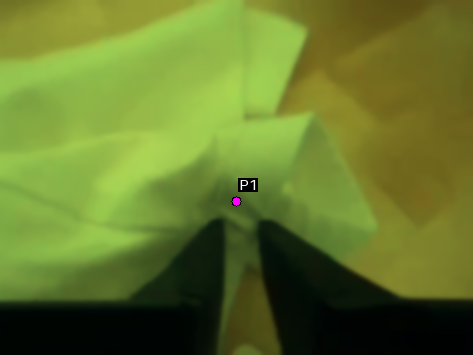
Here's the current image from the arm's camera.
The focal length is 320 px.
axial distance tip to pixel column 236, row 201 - 0.3 inches
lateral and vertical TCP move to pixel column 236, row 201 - Left: 0.1 inches, then up: 0.4 inches
